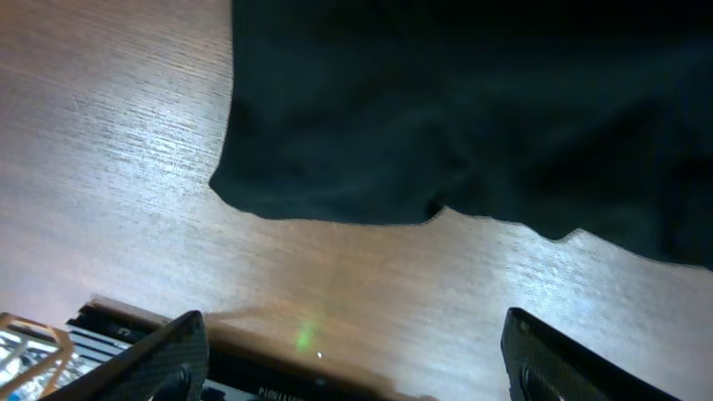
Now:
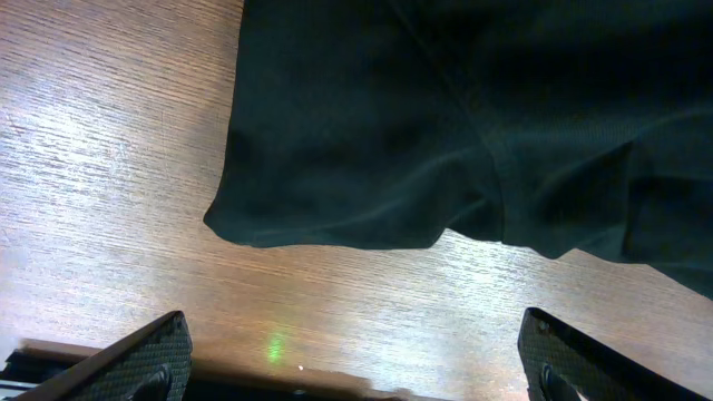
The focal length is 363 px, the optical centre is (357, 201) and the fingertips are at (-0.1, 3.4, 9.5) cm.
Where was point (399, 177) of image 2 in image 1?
[375, 139]
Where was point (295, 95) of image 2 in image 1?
[278, 58]
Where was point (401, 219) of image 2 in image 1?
[389, 190]
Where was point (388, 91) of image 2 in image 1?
[353, 48]
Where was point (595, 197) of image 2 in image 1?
[604, 170]
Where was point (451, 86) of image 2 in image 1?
[406, 36]
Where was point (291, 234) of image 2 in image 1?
[286, 203]
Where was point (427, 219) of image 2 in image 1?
[413, 189]
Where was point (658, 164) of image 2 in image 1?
[703, 135]
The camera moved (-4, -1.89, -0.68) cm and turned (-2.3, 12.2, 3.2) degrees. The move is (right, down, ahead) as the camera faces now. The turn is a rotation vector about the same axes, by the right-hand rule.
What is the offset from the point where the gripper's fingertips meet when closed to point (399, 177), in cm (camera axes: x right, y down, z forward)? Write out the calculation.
In image 1: (375, 139)
Lens distortion: small
With the camera's turn undone = (375, 139) rotated by (2.3, -12.2, -3.2) degrees = (293, 124)
Shift in x = 293 - 399 = -106 px
Pixels from centre = 293 - 357 = -64 px
Depth = (focal length * move right - pixels from centre * move ahead) / shift = (363 * (-4) - (-64) * (-0.68)) / (-106) = (-1452 - 43.52) / (-106) = -1495.52 / (-106) = 14.1 cm
Right of the camera = (x - centre x) * depth / focal length = (399 - 357) * 14.1 / 363 = 1.6 cm
Down from the camera = (y - centre y) * depth / focal length = (177 - 201) * 14.1 / 363 = -0.9 cm
From the fingertips = (right, down, depth) - fingertips = (1.6, -0.9, 14.1) - (-0.1, 3.4, 9.5) = (1.7, -4.3, 4.6) cm
Would closing now pinch that exact spot? no
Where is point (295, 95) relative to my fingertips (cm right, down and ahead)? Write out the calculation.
In image 1: (278, 58)
Lens distortion: small
With the camera's turn undone = (278, 58) rotated by (2.3, -12.2, -3.2) degrees = (180, 36)
Shift in x = 180 - 295 = -115 px
Pixels from centre = 180 - 357 = -177 px
Depth = (focal length * move right - pixels from centre * move ahead) / shift = (363 * (-4) - (-177) * (-0.68)) / (-115) = (-1452 - 120.36) / (-115) = -1572.36 / (-115) = 13.7 cm
Right of the camera = (x - centre x) * depth / focal length = (295 - 357) * 13.7 / 363 = -2.3 cm
Down from the camera = (y - centre y) * depth / focal length = (95 - 201) * 13.7 / 363 = -4.0 cm
From the fingertips = (right, down, depth) - fingertips = (-2.3, -4.0, 13.7) - (-0.1, 3.4, 9.5) = (-2.2, -7.4, 4.2) cm
Would closing now pinch that exact spot? no
